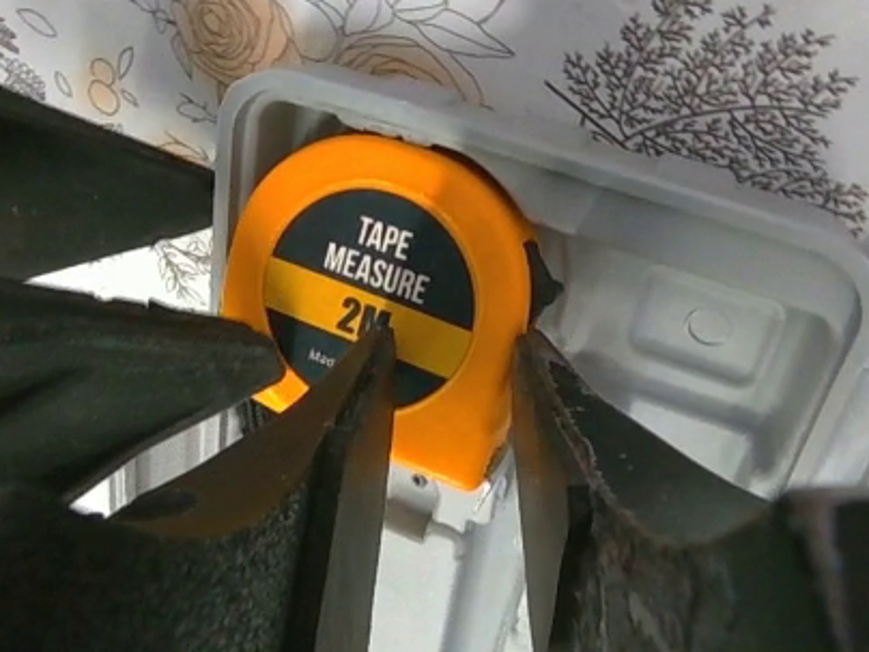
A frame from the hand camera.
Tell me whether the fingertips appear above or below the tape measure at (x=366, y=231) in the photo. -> Below
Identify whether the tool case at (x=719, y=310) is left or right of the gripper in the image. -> Right
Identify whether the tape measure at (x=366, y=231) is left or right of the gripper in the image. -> Left
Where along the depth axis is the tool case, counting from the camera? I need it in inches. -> 6 inches
